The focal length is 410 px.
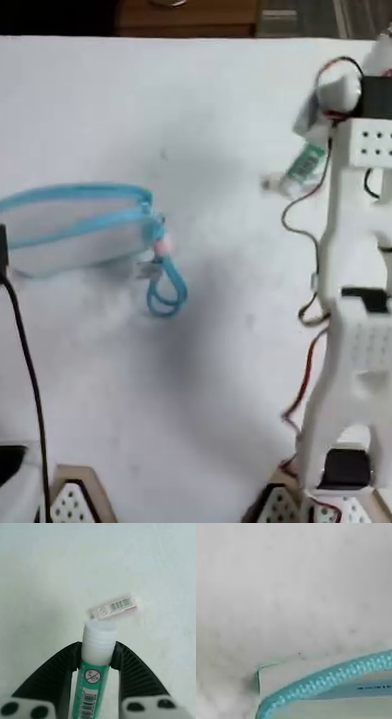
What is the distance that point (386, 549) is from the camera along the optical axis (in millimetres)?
326

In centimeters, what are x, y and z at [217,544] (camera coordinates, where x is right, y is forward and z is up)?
(-5.9, 31.7, 5.9)

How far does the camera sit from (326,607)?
12.39 inches

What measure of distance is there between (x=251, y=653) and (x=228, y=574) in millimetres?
64

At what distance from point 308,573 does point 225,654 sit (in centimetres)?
8.9

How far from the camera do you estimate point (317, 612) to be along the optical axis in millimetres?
314

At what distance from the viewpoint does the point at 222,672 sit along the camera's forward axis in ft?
0.98

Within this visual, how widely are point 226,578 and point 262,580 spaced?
28 mm

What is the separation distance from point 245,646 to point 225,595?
0.138 feet

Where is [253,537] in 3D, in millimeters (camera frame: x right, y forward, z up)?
(-31, 320, 65)

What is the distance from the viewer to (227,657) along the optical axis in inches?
11.89

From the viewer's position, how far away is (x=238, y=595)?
0.31 m

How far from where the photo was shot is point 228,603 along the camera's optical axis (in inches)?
12.19

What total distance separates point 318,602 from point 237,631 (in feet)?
0.22

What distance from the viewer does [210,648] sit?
0.30 m

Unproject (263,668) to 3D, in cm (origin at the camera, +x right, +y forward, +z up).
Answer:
(-2.3, 30.1, -3.5)

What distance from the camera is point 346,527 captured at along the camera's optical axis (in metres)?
0.33

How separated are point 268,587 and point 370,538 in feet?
0.29
